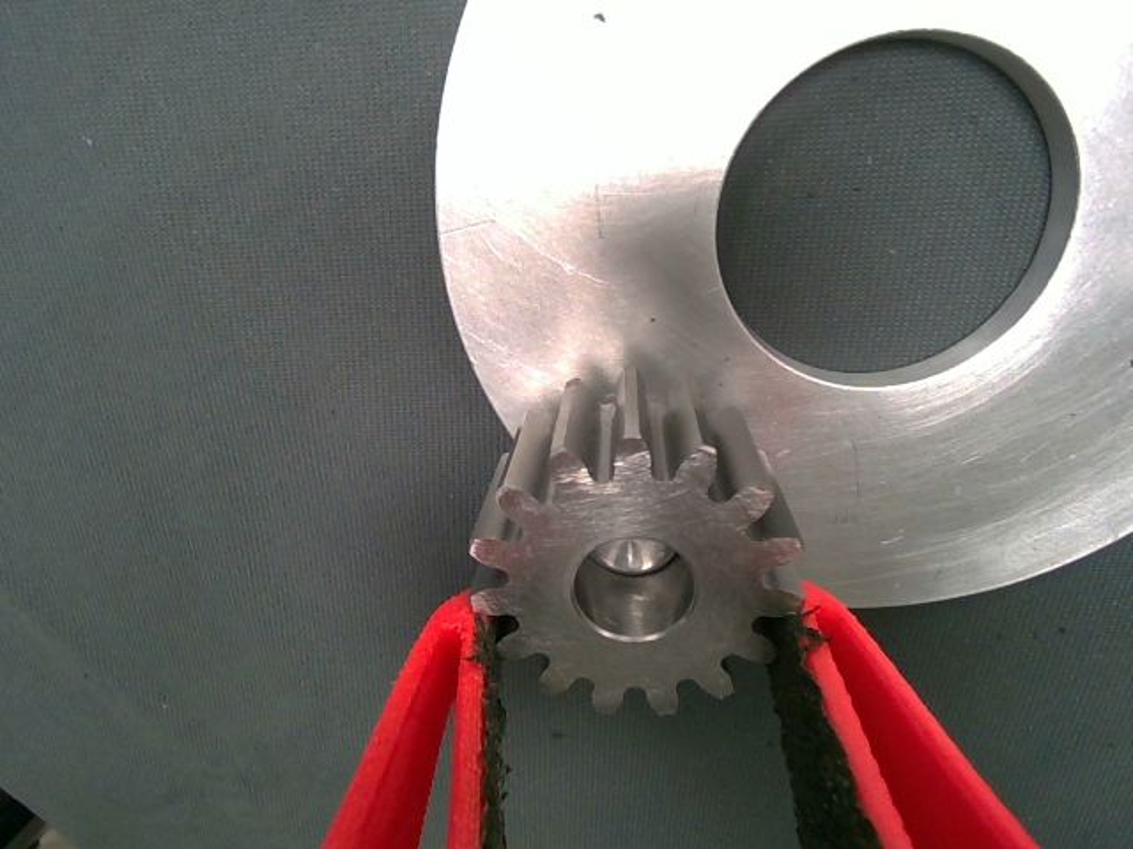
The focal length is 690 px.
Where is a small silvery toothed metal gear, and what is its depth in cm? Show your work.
Position in the image: (634, 531)
Opposite edges: (489, 489), (795, 609)
Size in pixels = √((795 - 489)² + (609 - 489)²) = 329 px
Real size ≈ 3.9 cm
Depth = focal length × real size / size in pixels = 690 × 3.9 / 329 = 8.2 cm
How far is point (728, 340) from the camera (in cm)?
11.0
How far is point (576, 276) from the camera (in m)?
0.108
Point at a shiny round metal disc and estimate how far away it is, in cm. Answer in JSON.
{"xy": [958, 473], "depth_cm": 11.5}
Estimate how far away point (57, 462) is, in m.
0.141
